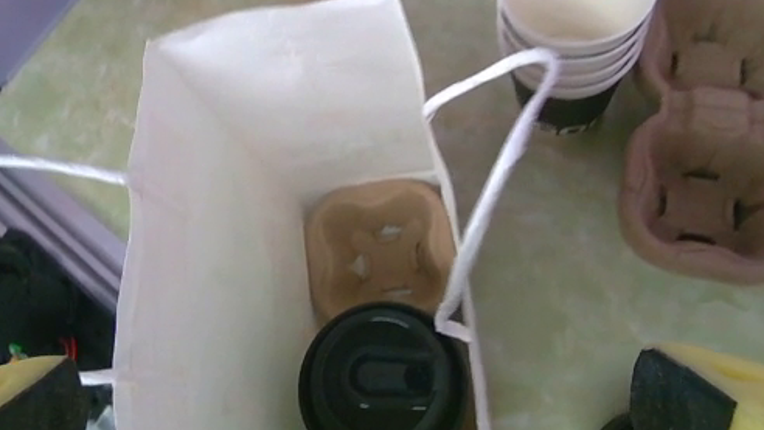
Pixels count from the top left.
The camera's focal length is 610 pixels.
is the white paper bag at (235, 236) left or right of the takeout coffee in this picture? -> left
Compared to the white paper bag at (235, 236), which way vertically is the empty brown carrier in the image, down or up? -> up
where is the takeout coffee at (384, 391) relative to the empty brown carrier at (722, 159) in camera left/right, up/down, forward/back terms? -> left 23.1 centimetres, down 11.2 centimetres, back 10.0 centimetres
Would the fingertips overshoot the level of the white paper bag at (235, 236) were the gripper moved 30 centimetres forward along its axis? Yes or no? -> yes
